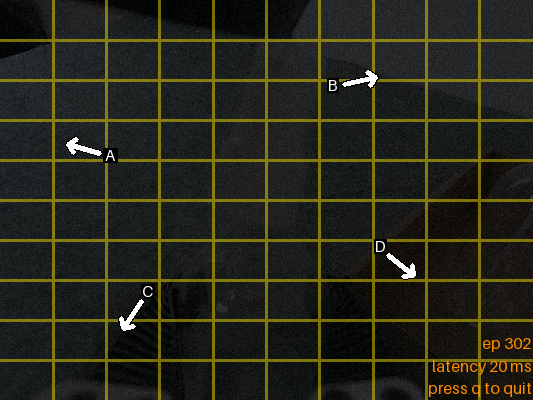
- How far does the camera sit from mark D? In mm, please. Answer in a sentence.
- Relative to the camera, mark D sits at a depth of 258 mm.
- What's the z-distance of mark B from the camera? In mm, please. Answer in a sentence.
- Seen from the camera, mark B lies at a depth of 469 mm.
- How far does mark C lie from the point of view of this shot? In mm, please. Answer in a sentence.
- Measured from the camera, mark C is 92 mm away.
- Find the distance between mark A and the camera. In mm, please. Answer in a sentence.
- In camera coordinates, mark A has a depth of 348 mm.
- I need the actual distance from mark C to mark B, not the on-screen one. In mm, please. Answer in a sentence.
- The estimated distance from mark B to mark C is 451 mm.
